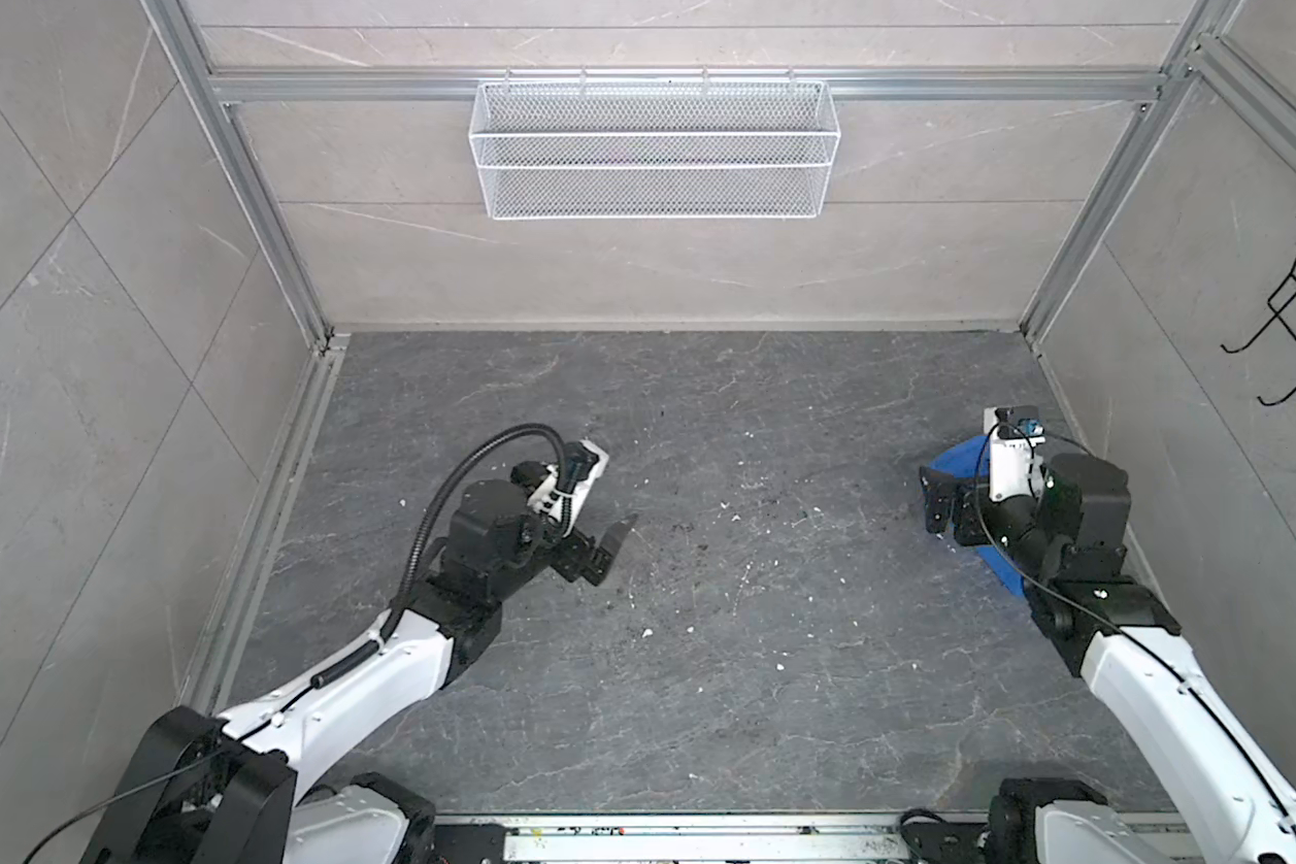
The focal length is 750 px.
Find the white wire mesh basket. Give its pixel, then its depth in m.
(532, 162), 0.959 m
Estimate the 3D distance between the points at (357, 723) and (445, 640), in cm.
9.5
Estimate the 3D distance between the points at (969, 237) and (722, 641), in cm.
70.9
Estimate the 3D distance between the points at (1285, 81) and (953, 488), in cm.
57.2
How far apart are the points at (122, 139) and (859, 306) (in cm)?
102.5
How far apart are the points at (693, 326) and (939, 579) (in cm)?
54.5
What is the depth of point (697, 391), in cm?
115.5
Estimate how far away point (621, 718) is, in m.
0.84
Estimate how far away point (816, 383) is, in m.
1.17
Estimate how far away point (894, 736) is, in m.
0.83
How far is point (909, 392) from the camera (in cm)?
116.1
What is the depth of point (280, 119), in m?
0.99
